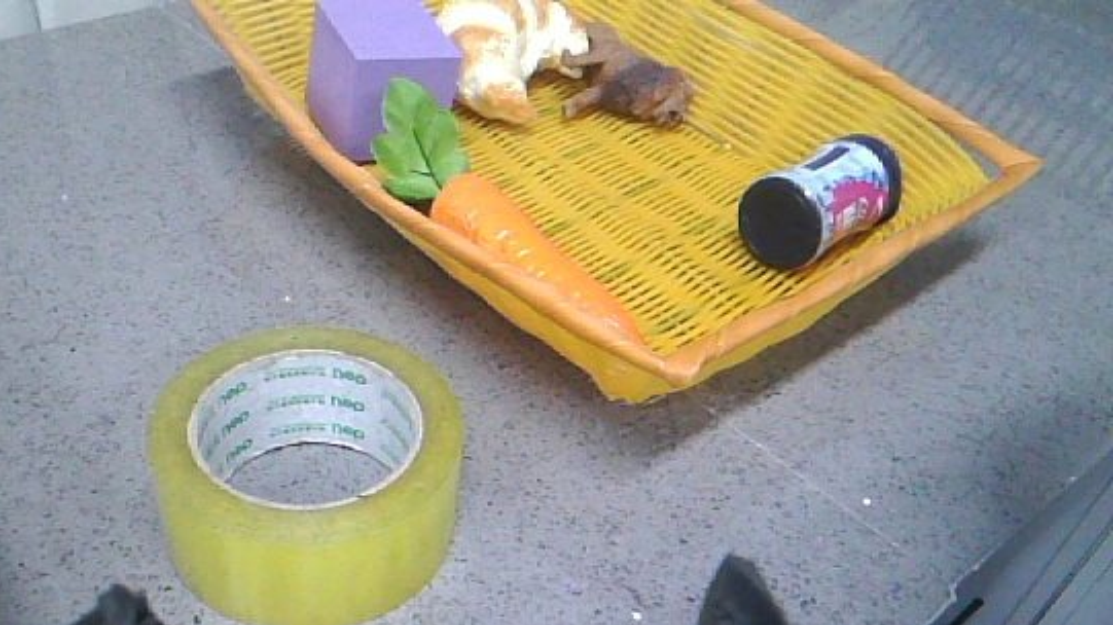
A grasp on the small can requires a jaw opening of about 4.2 centimeters.
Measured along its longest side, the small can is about 8.7 centimeters.
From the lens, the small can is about 47.7 centimeters away.
